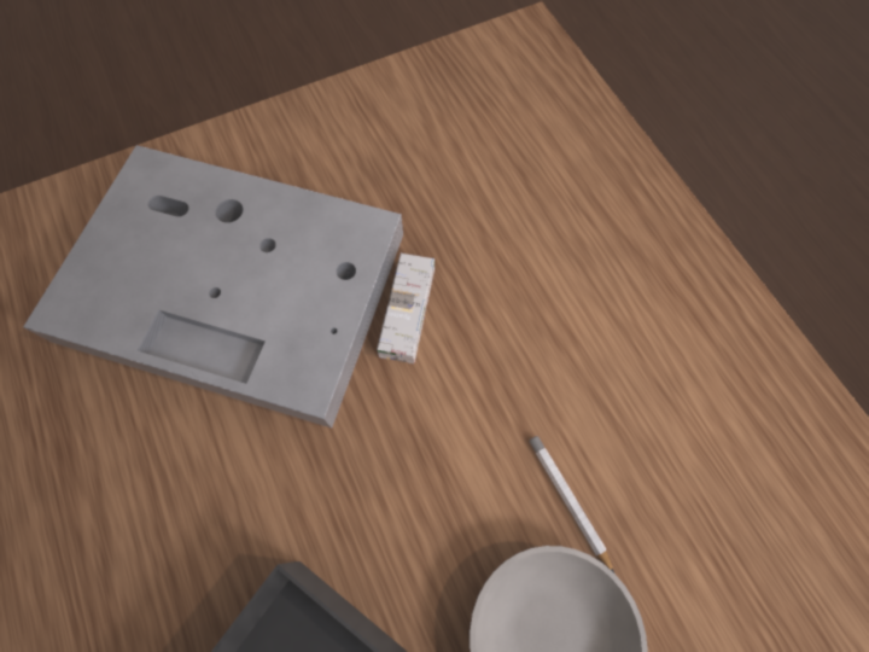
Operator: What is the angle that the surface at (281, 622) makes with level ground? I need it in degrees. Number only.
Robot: 0
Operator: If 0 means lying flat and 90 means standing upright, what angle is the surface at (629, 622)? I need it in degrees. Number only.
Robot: 67
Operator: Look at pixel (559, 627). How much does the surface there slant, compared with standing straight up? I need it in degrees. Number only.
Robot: 90
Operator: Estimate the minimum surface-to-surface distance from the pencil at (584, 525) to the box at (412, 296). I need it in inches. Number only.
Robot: 3.7
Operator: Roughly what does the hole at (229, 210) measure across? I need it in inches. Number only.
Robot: 0.8
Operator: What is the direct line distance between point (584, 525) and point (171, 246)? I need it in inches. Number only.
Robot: 13.3
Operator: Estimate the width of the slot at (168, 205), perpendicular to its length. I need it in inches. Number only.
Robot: 0.5
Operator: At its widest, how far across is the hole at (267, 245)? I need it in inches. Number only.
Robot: 0.5
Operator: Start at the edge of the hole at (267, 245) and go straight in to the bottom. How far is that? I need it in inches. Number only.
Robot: 0.5
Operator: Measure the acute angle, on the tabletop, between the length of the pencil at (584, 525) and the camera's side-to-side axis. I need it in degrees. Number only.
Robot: 62
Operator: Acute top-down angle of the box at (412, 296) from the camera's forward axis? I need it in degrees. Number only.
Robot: 10
